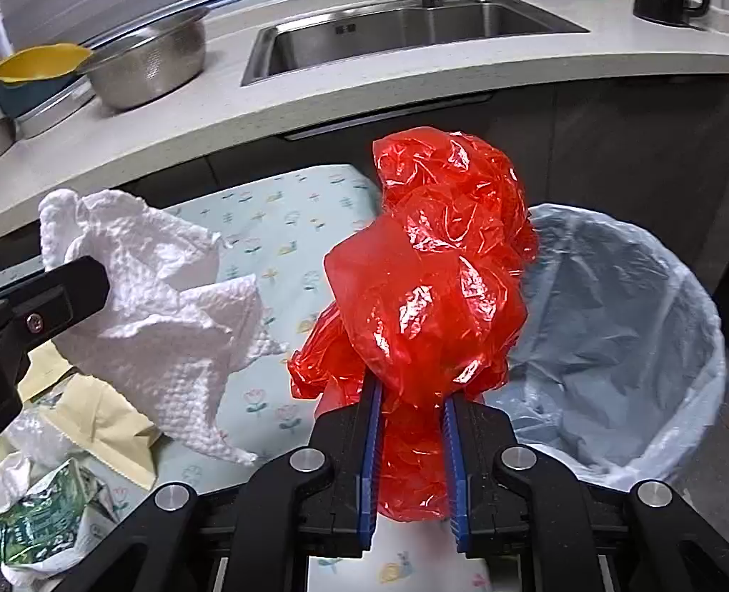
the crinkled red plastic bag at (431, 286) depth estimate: 104mm.
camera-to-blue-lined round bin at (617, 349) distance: 409mm.
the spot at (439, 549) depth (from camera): 216mm.
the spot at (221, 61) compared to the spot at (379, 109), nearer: The spot at (379, 109).
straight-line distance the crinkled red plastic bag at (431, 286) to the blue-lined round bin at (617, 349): 397mm.
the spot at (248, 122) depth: 515mm.
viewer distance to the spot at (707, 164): 683mm.
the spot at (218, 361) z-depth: 157mm.
